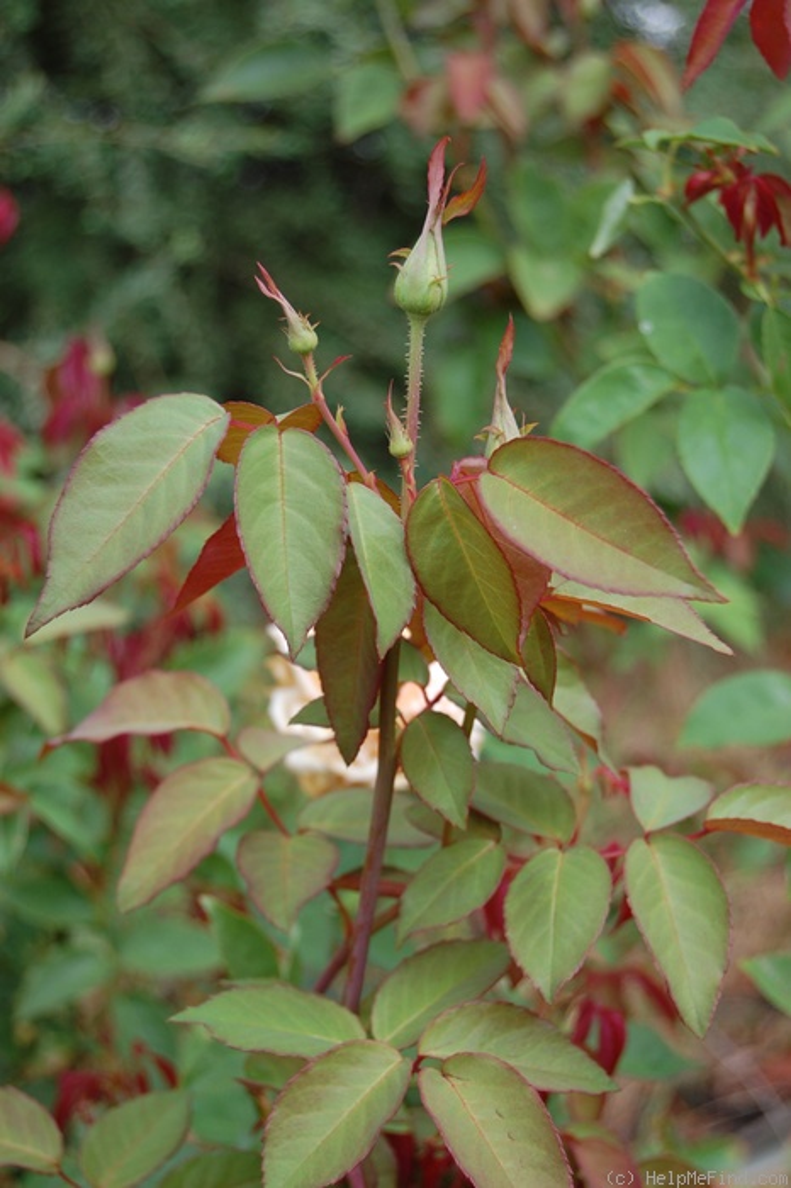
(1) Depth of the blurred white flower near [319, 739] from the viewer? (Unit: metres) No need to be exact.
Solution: roughly 0.47 metres
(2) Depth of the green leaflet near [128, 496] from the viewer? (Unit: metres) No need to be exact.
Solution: roughly 0.34 metres
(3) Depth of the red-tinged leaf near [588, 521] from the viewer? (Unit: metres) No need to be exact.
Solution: roughly 0.35 metres
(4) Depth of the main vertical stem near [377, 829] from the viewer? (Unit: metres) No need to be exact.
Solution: roughly 0.40 metres
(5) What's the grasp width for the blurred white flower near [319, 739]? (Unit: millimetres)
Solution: roughly 59 millimetres
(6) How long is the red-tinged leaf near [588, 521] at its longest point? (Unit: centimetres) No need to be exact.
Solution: roughly 5 centimetres
